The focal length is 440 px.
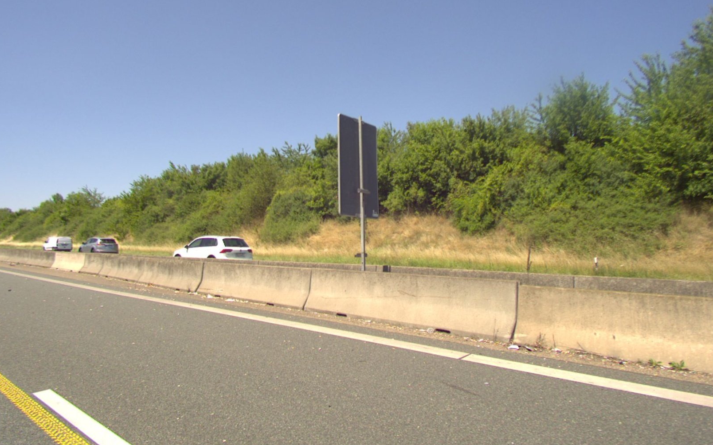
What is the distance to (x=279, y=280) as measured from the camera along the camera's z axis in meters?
9.17

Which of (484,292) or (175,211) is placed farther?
(175,211)

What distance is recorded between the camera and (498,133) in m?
35.3

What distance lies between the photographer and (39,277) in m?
16.2

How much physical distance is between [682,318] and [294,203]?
1607 inches

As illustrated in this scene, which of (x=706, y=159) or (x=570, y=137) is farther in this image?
(x=570, y=137)

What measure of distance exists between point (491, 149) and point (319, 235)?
16.9m

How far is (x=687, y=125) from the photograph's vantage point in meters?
27.0

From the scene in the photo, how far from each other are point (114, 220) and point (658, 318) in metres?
76.8

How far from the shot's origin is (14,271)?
19336mm

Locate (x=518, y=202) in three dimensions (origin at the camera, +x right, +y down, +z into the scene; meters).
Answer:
(11.14, -1.34, 31.37)

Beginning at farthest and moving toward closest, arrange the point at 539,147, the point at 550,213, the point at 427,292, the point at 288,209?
the point at 288,209 → the point at 539,147 → the point at 550,213 → the point at 427,292

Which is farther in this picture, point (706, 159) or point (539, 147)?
point (539, 147)

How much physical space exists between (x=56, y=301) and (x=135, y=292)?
196cm

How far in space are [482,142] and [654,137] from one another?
10541 mm

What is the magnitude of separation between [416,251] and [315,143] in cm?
2955

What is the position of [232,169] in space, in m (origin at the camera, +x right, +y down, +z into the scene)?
(-16.66, -6.92, 58.26)

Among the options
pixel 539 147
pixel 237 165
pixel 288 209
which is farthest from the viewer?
pixel 237 165

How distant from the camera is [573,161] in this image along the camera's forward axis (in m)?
30.6

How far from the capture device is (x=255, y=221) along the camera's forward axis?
49.2 m

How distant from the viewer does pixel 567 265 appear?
23.3 m

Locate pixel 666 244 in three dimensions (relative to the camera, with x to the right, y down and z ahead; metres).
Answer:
(16.37, 1.14, 24.50)

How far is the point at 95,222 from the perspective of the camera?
71.7 meters
